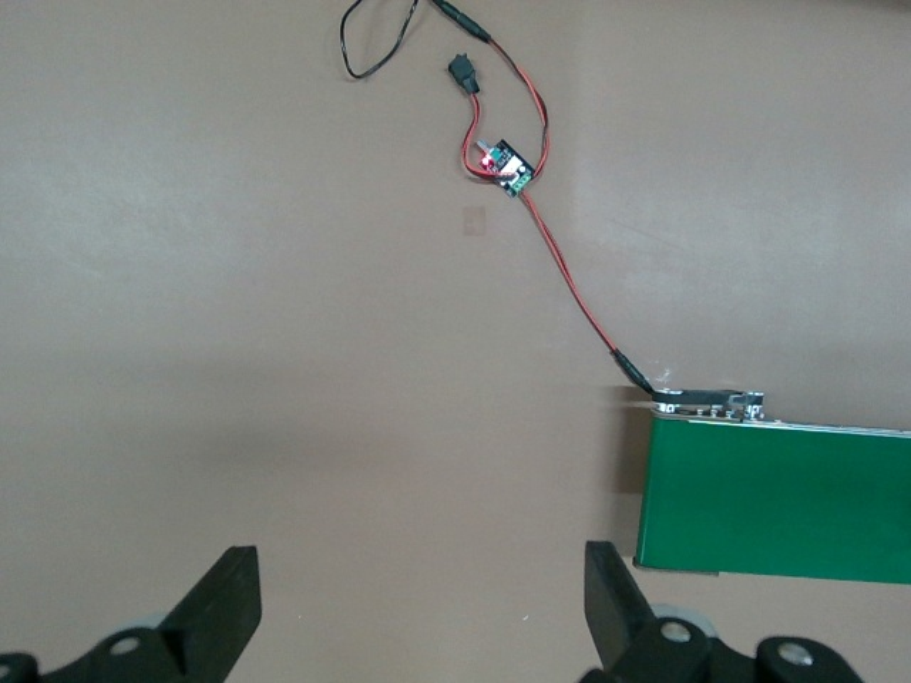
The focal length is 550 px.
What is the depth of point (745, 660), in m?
0.103
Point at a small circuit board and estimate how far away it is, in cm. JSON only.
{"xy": [501, 160], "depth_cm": 55.6}
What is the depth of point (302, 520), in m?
0.597
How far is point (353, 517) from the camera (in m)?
0.598
